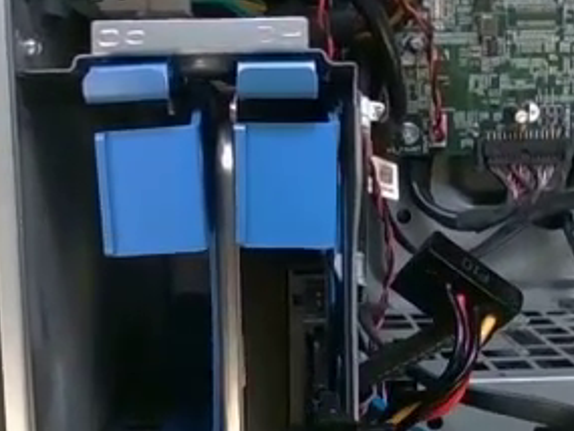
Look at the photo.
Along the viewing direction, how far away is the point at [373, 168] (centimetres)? Approximately 26.3cm
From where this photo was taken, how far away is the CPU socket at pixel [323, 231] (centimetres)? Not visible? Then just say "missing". missing
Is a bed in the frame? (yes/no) No
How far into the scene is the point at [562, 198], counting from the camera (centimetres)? Approximately 29.7cm
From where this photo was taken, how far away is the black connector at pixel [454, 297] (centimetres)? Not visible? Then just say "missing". Approximately 17.2cm
